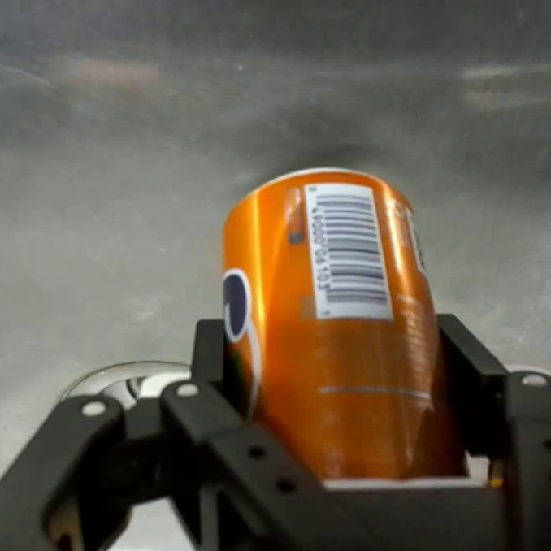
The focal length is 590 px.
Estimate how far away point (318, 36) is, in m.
0.164
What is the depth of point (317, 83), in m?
0.172
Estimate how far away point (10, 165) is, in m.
0.197
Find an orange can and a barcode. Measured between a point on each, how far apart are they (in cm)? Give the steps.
Orange can: at (331, 331), depth ≈ 13.5 cm
Barcode: at (350, 277), depth ≈ 14.1 cm
Difference across the image ≈ 1.4 cm
Depth difference = 14.1 − 13.5 = 0.6 cm
Total distance = √(difference across the image² + depth difference²) = √(1.4² + 0.6²) = 1.5 cm
